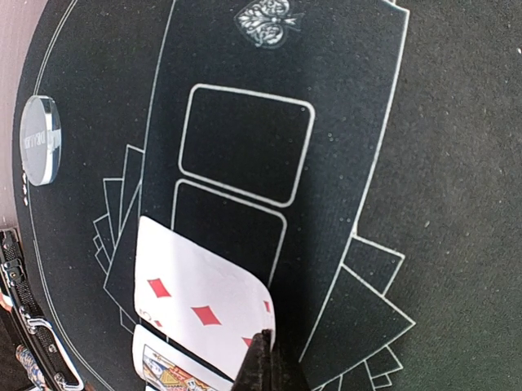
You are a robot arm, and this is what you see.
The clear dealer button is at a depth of 12.7 cm.
